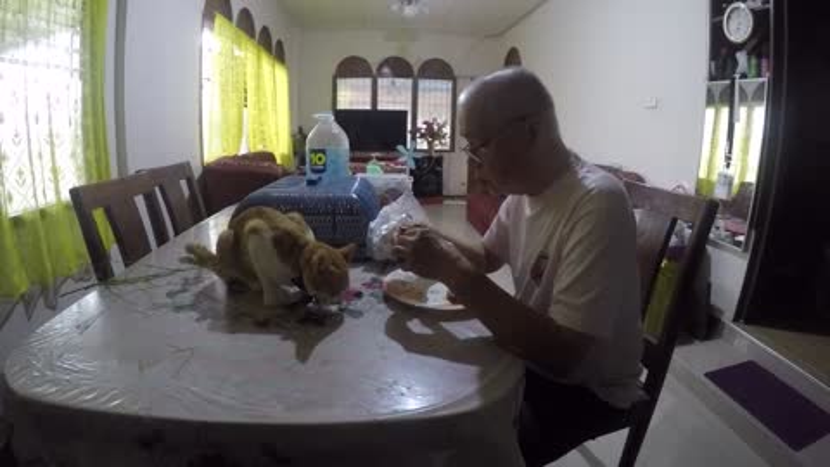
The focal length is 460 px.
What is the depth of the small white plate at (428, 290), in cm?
89.4
